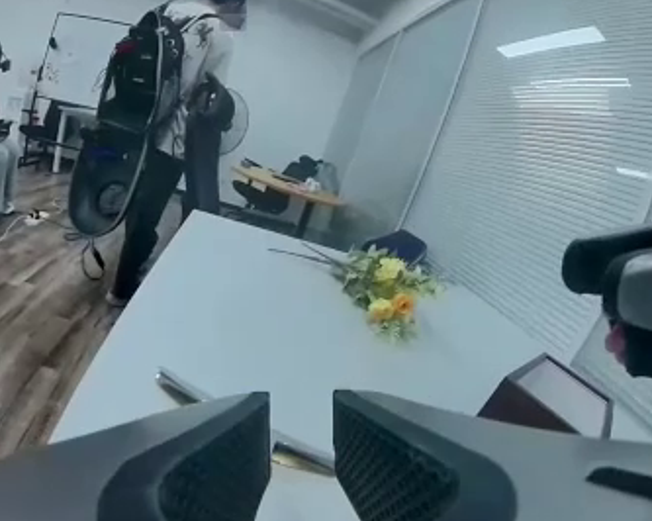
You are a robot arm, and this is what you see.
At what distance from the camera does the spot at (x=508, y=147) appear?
108.5cm
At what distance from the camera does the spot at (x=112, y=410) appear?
18.8cm
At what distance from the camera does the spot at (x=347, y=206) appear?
253.7cm
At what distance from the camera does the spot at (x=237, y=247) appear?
61.0cm
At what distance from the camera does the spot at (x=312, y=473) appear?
21.2cm
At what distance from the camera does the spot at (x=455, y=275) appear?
122.9cm
